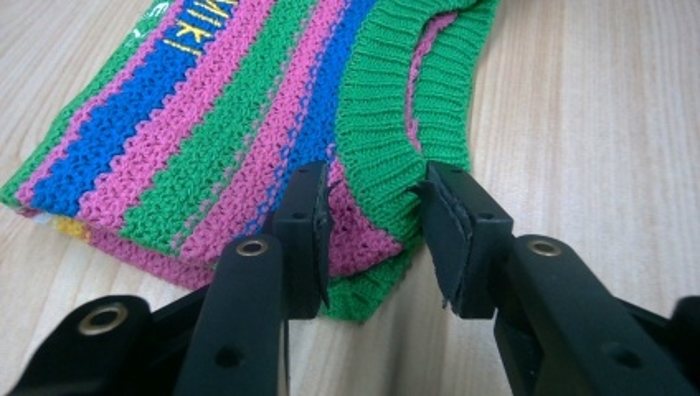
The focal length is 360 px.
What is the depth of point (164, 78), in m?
0.117
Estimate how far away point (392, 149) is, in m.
0.104
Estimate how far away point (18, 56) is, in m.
0.172
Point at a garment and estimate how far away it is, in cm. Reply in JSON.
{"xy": [248, 131], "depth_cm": 11.0}
